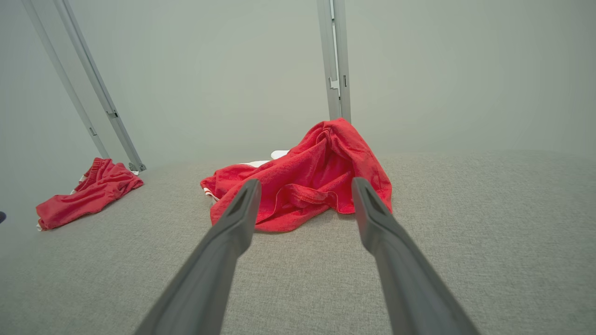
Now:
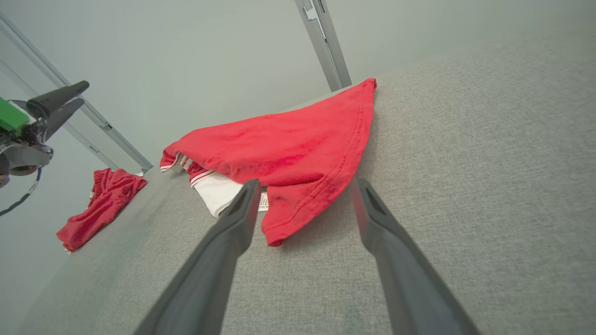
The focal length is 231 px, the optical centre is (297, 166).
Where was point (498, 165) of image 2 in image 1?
[459, 265]
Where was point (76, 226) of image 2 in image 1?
[60, 206]
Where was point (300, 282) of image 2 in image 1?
[283, 322]
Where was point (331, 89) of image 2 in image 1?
hidden
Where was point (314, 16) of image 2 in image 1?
[336, 87]
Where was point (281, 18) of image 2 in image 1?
[308, 79]
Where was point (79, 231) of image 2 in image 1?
[62, 213]
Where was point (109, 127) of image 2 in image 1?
[114, 115]
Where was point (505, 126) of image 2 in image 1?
[469, 235]
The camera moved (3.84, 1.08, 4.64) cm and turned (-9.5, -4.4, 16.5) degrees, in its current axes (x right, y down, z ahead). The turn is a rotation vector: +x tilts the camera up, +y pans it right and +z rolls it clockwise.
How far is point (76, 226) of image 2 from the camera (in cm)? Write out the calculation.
Same point in image 1: (60, 206)
Lens distortion: too large to triangulate
Estimated depth ~ 44.4 cm
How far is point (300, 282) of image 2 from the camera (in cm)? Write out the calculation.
Same point in image 1: (283, 322)
Lens distortion: small
Corrected for the turn = (283, 322) rotated by (9.5, 4.4, -16.5) degrees = (337, 268)
Disparity in x = 337 - 300 = 37 px
Pixels from centre = 337 - 297 = 40 px
Depth = (focal length * move right - pixels from centre * move ahead) / disparity = (231 * 3.84 - 40 * 4.64) / 37 = (887.04 - 185.6) / 37 = 701.44 / 37 = 19.0 cm
